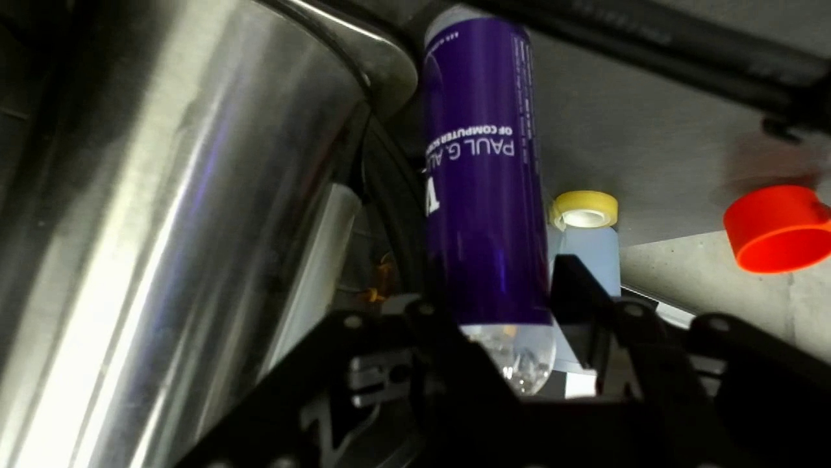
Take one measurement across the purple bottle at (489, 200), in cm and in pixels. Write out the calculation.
Actual size ~ 4.1 cm
Edge pixels: (426, 206), (541, 196)
Apparent size = sqrt((541 - 426)**2 + (206 - 196)**2) = 115 px
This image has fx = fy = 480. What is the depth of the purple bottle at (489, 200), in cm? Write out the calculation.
Distance = focal length * actual size / apparent size = 480 * 4.1 / 115 = 17.1 cm
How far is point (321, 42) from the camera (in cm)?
22.3
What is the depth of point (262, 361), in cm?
18.9
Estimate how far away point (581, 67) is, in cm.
23.3
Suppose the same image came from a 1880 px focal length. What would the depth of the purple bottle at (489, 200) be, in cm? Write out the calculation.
Distance = focal length * actual size / apparent size = 1880 * 4.1 / 115 = 67.0 cm
